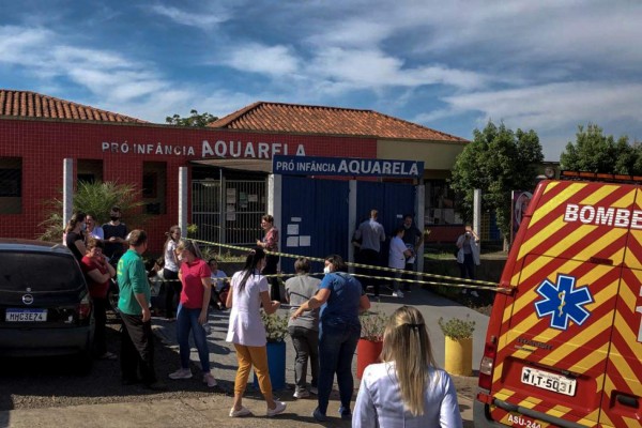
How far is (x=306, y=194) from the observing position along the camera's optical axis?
14.5 metres

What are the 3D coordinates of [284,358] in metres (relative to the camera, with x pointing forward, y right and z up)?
(8.06, -0.42, -1.67)

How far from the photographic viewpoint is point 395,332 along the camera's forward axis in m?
3.49

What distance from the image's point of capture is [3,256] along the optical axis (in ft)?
26.0

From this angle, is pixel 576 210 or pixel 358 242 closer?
pixel 576 210

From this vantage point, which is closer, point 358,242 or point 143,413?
point 143,413

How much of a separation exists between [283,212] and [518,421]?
906 centimetres

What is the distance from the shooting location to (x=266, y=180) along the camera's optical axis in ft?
67.6

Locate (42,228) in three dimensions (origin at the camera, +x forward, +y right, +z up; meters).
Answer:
(19.30, -7.67, -0.40)

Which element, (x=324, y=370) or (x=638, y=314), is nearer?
(x=638, y=314)

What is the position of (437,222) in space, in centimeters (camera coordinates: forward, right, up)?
(2841, 470, -33)

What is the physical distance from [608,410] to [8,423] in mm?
5131

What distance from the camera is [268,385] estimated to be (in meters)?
6.98

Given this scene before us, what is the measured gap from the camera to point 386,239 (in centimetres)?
1553

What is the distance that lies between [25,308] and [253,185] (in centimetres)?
1308

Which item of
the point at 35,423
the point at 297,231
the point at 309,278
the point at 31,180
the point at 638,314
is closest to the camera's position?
the point at 638,314

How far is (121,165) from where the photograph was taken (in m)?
20.5

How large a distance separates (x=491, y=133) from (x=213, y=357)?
18.4m

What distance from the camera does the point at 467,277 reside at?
16031 millimetres

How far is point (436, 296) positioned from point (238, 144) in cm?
950

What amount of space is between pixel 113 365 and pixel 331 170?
7.42 metres

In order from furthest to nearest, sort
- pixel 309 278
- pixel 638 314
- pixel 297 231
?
pixel 297 231, pixel 309 278, pixel 638 314

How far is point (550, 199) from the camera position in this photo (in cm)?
568
